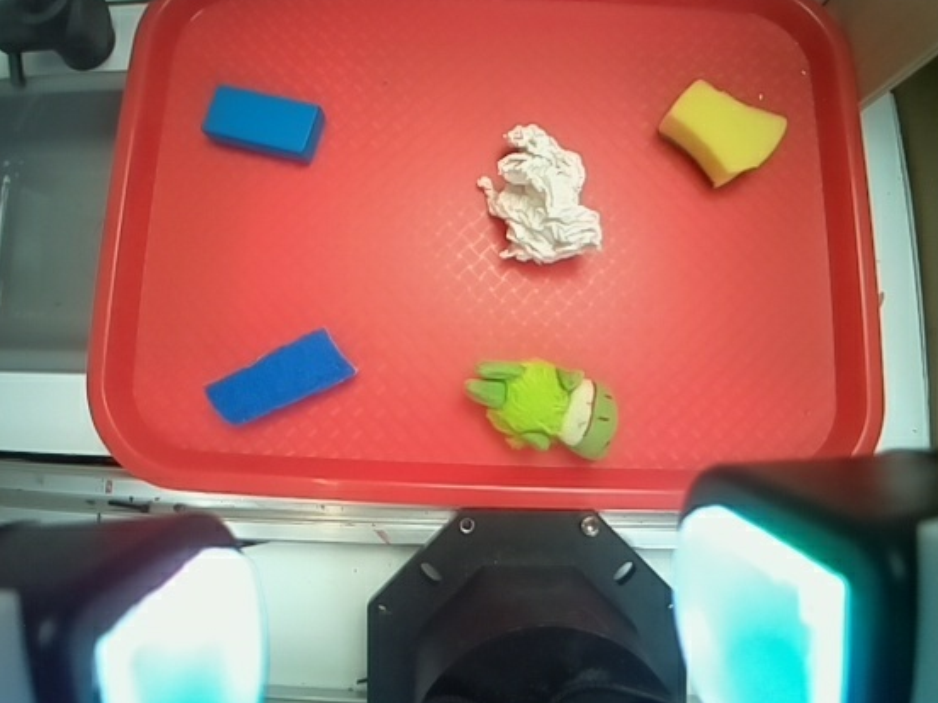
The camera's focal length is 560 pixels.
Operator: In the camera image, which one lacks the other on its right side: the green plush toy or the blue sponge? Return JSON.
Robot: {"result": "the green plush toy"}
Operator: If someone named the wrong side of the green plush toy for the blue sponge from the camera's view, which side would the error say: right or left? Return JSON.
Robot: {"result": "right"}
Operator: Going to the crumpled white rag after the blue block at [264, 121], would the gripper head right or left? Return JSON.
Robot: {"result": "right"}
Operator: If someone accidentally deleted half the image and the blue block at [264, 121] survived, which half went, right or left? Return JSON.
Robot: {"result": "right"}
